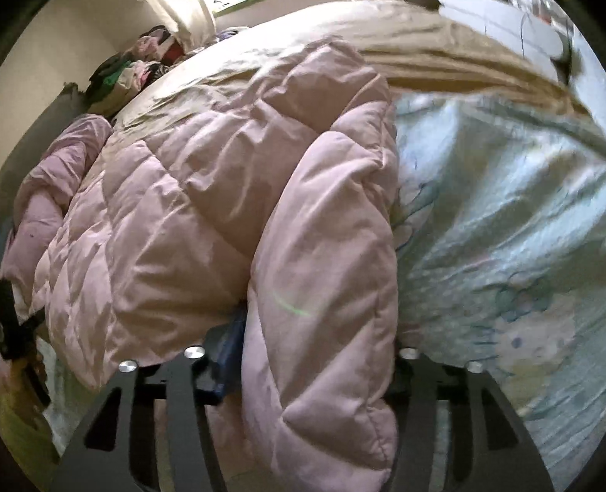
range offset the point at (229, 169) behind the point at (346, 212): 38 mm.
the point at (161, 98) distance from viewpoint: 608 mm.
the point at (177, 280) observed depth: 113 mm.
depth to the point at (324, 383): 62 mm.
